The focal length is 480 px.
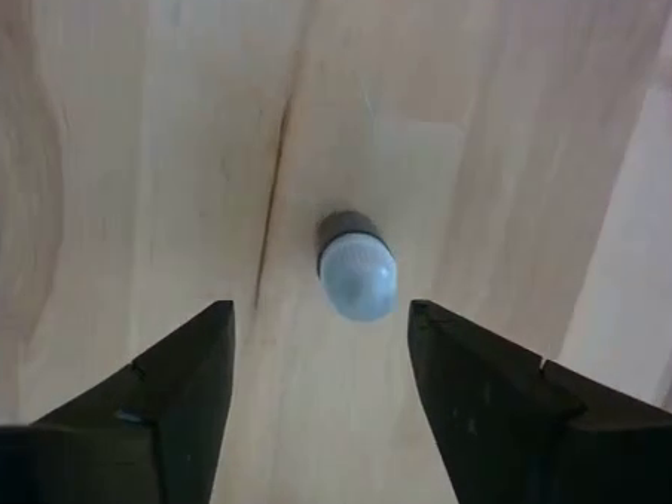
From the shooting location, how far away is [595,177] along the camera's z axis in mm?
142

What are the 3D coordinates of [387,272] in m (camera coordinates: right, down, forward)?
(0.011, 0.004, 0.105)

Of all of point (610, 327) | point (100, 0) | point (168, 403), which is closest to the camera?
point (168, 403)

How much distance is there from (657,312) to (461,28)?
10.2 centimetres

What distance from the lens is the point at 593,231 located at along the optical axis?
146 mm

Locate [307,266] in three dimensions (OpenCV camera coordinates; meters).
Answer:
(-0.009, 0.004, 0.144)

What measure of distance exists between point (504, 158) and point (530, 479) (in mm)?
92

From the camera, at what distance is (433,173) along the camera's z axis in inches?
5.45

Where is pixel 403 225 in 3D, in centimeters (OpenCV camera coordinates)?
(1.9, -0.8, 14.2)

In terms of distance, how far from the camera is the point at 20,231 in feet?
0.445

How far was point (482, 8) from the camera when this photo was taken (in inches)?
5.01

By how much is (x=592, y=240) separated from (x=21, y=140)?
166 mm

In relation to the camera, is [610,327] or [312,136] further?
[610,327]

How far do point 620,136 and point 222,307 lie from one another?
0.116 meters

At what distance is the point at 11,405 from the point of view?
15.1 centimetres

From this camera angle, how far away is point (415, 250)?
0.144 meters

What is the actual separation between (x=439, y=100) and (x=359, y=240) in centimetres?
4.8

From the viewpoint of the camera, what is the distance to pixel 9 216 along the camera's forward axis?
134mm

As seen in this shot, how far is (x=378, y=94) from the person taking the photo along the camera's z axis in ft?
0.432

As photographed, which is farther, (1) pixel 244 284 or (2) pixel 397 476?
(2) pixel 397 476

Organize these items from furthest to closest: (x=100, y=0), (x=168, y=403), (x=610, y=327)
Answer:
(x=610, y=327), (x=100, y=0), (x=168, y=403)
